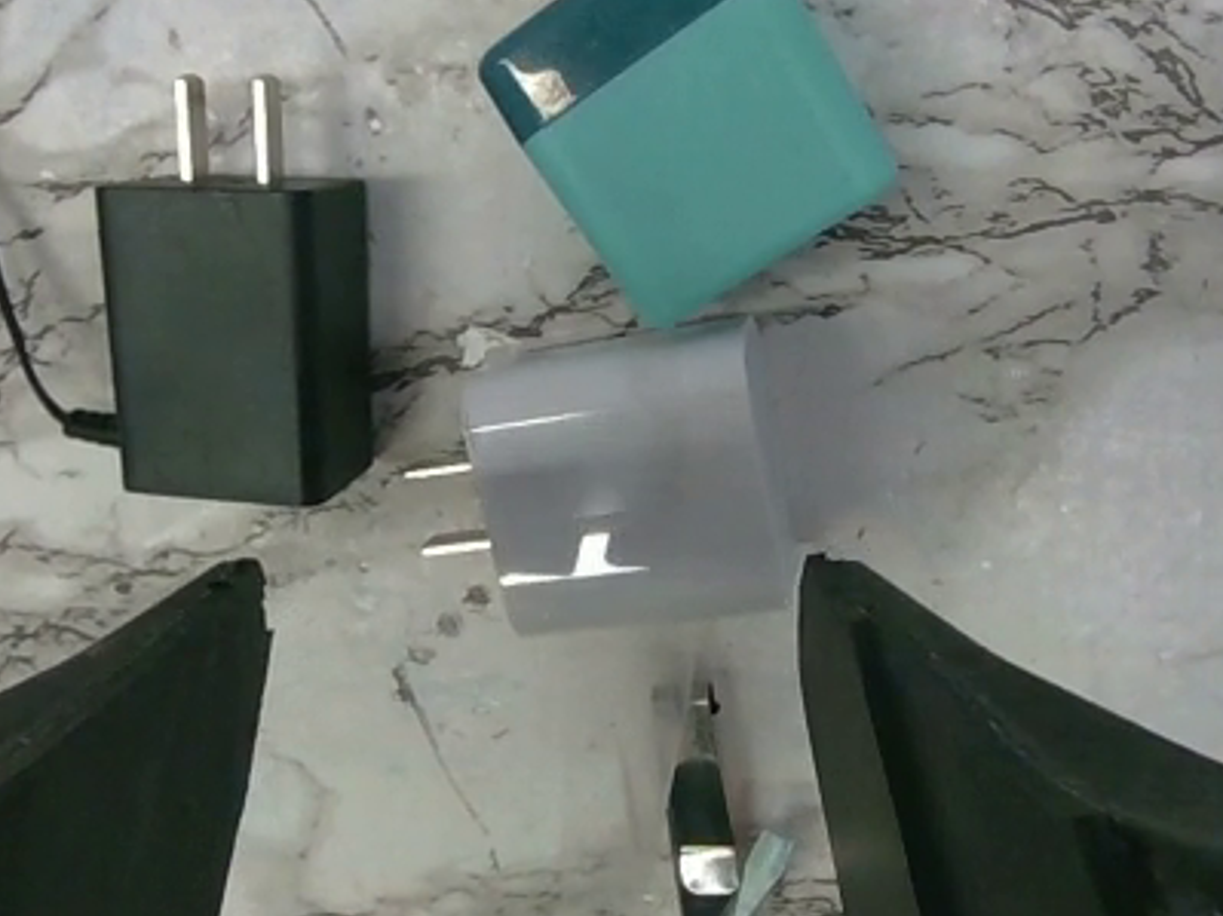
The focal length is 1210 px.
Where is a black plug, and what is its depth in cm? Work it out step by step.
Location: (240, 280)
Edge pixels: (108, 294), (365, 287)
Apparent size = √((365 - 108)² + (294 - 287)²) = 257 px
Real size ≈ 3.9 cm
Depth = focal length × real size / apparent size = 1210 × 3.9 / 257 = 18.4 cm
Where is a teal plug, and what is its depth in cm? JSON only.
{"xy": [675, 90], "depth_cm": 15.4}
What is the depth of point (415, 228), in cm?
19.5
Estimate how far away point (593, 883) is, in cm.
22.2
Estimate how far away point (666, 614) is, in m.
0.177
